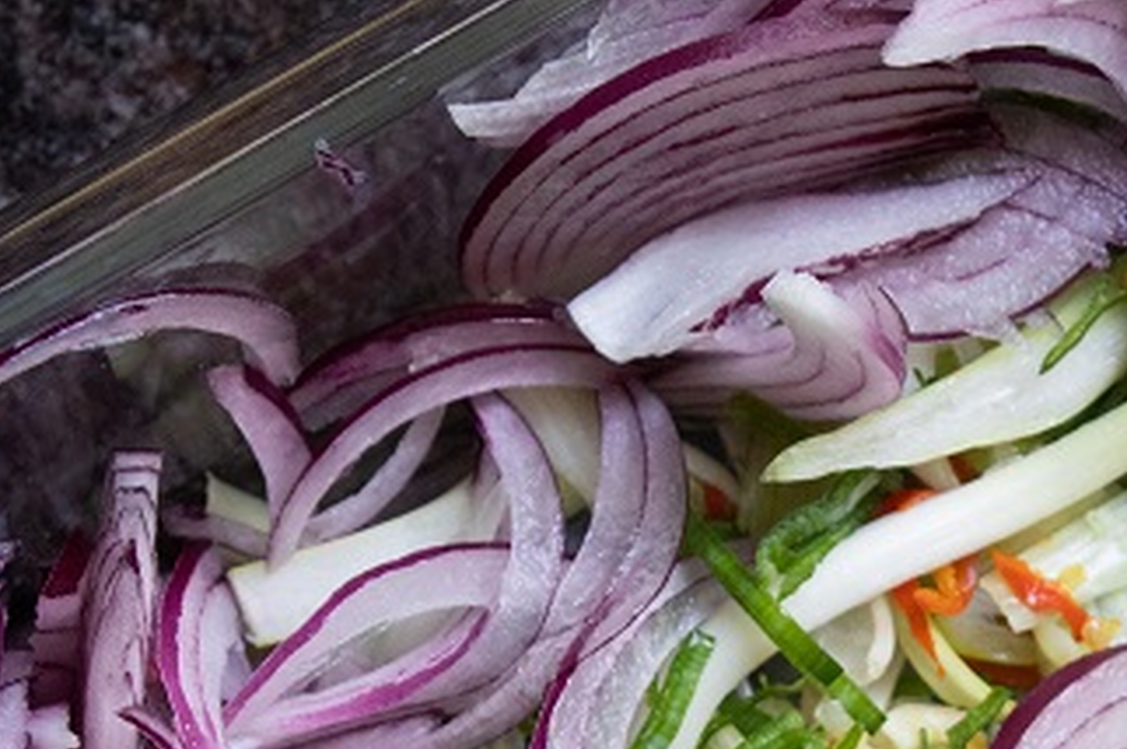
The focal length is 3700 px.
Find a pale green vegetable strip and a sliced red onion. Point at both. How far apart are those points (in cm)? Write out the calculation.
Pale green vegetable strip: pixel (1083, 463), depth ≈ 40.0 cm
Sliced red onion: pixel (705, 148), depth ≈ 38.3 cm
Offset in the image plane ≈ 5.1 cm
Depth offset = 40.0 - 38.3 = 1.7 cm
Straight-line distance = √(offset in the image plane² + depth offset²) = √(5.1² + 1.7²) = 5.4 cm
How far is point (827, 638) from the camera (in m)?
0.41
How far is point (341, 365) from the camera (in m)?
0.39
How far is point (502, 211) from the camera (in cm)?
38.7
